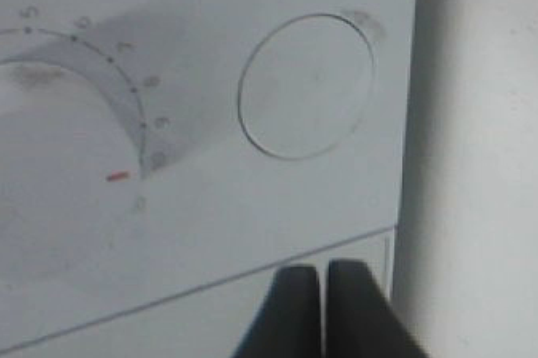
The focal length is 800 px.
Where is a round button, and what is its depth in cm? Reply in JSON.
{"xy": [304, 85], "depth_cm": 17.6}
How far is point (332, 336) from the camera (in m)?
0.095
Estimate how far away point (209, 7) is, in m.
0.157
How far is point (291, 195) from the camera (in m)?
0.188
